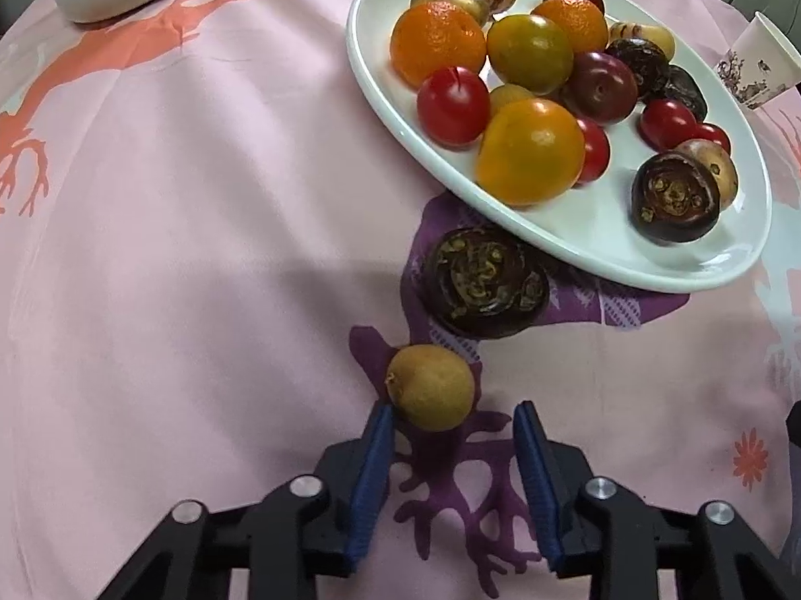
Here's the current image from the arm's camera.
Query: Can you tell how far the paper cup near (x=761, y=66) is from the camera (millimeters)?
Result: 214 mm
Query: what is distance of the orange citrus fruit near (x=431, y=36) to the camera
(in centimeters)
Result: 14.3 cm
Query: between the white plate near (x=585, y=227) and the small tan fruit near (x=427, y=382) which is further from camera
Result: The white plate
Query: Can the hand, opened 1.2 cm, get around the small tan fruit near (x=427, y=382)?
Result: No
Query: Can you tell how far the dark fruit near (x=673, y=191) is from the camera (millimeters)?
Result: 154 mm
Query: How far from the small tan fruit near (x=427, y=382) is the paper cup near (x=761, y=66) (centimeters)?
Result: 35.6 cm
